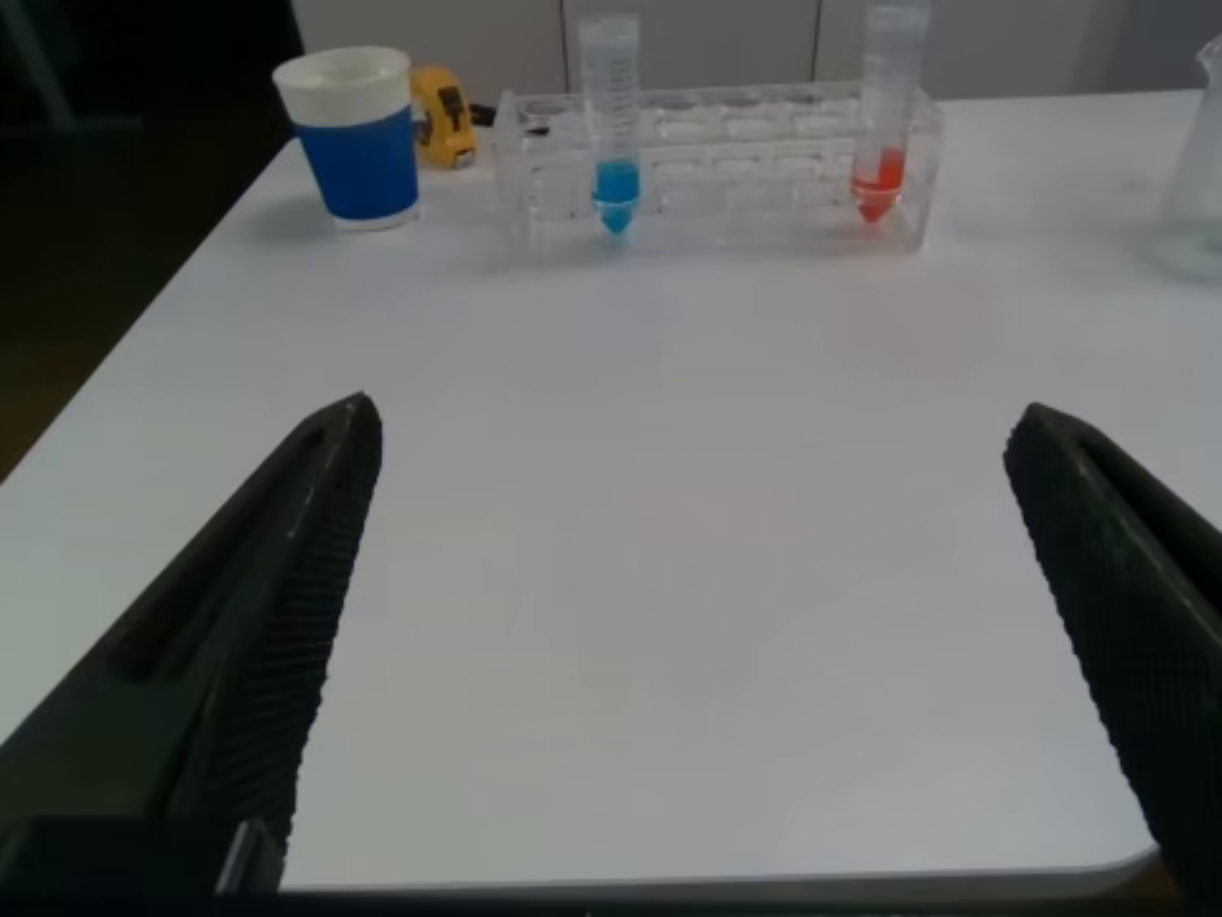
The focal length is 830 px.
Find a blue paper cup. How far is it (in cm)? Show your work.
Pixel: (344, 85)
Opposite edges: (339, 50), (352, 228)
Apparent size = sqrt((352 - 339)**2 + (228 - 50)**2) = 178 px
Real size ~ 10.6 cm
Distance = focal length * real size / apparent size = 830 * 10.6 / 178 = 49.4 cm
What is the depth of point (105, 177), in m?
2.52
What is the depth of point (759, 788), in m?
0.23
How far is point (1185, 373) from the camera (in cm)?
36.9
